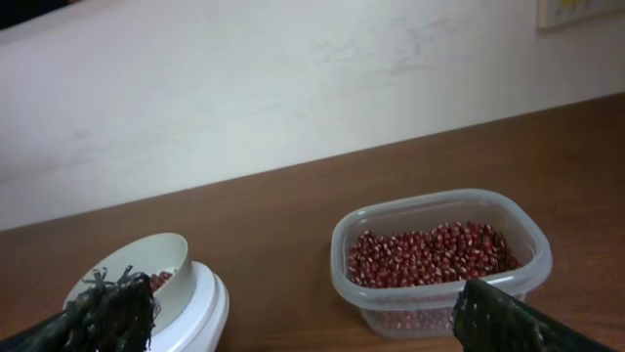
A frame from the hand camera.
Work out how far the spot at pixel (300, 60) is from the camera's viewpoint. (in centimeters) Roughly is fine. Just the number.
56
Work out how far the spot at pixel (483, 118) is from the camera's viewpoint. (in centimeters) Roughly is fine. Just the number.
59
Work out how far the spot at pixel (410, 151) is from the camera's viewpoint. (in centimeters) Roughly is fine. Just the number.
57
